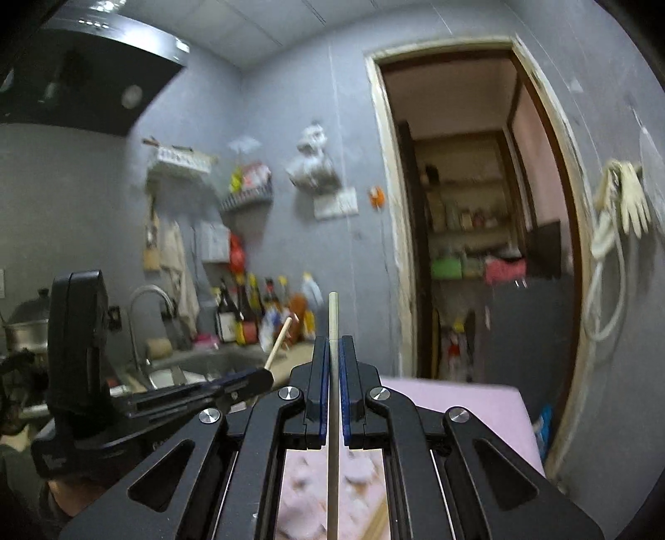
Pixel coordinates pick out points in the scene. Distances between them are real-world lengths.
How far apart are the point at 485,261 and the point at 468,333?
0.585 metres

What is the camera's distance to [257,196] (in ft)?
3.263

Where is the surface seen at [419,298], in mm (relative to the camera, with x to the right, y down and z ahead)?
(350, 84, 956)

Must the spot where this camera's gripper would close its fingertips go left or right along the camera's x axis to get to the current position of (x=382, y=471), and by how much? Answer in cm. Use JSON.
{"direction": "right", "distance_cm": 6.7}

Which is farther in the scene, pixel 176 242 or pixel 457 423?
pixel 176 242

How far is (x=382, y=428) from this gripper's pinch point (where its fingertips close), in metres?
0.062

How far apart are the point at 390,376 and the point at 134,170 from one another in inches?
48.82

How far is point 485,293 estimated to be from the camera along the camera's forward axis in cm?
115.0

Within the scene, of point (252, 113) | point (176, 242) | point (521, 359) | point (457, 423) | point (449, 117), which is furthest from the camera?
point (449, 117)

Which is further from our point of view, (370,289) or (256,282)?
(256,282)

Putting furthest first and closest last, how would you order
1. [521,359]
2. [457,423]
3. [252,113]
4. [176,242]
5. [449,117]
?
[449,117], [252,113], [521,359], [176,242], [457,423]

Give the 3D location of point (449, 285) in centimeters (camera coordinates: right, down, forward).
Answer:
(97.3, 6.4, 192.6)

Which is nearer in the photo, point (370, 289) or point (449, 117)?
point (370, 289)

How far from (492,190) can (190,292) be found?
2.220 metres

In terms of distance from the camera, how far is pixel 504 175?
63.42 inches

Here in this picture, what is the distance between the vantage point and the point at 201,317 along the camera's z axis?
963 millimetres

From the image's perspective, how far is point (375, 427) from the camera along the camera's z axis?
7.1 centimetres

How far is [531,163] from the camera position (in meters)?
1.200

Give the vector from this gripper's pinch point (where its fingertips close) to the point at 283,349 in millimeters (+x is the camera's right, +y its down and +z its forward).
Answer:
(-161, 212, 724)

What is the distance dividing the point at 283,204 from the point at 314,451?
94.1 centimetres

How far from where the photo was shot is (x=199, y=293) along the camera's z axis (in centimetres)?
97.3

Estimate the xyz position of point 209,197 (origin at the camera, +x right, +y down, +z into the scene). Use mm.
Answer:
(-550, -367, 1038)

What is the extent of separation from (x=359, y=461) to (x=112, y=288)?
878 millimetres

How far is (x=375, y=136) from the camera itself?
0.852 metres

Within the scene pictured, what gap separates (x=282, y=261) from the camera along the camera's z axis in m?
1.058

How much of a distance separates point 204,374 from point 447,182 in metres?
2.124

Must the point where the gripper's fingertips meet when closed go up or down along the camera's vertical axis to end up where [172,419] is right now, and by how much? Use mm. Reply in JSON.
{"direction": "down", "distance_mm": 32}
